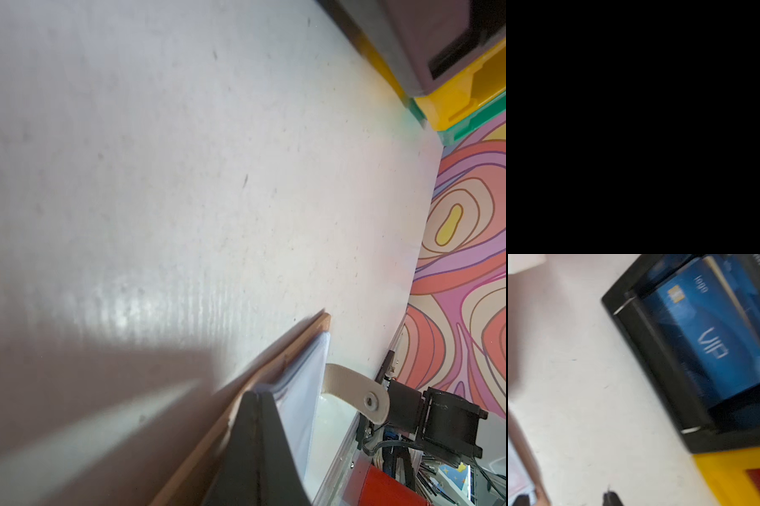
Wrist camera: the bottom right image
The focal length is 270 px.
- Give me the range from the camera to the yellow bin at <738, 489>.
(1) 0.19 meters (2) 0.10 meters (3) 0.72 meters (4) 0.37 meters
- 1
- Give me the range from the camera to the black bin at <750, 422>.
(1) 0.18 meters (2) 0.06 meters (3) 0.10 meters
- 1
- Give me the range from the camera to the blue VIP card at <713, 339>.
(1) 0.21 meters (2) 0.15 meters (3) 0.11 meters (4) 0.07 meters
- 1
